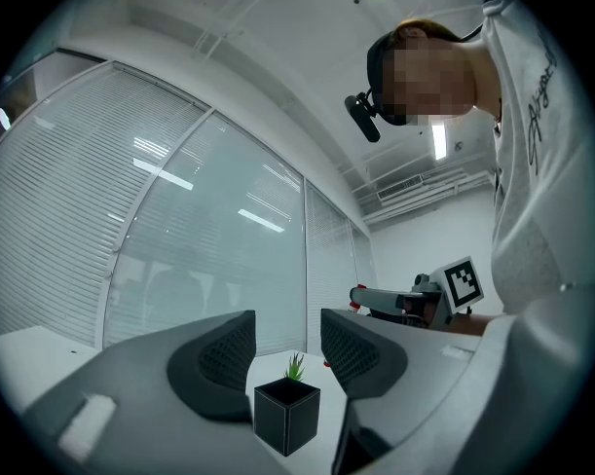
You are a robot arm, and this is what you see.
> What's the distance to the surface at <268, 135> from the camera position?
1274 millimetres
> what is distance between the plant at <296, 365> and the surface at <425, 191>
3224 millimetres
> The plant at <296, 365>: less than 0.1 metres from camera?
no
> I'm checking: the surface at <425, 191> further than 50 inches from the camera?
yes
